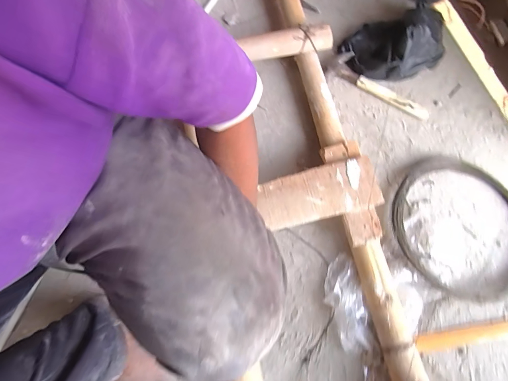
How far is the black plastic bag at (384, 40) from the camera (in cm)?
74.7
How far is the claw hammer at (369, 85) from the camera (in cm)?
76.5
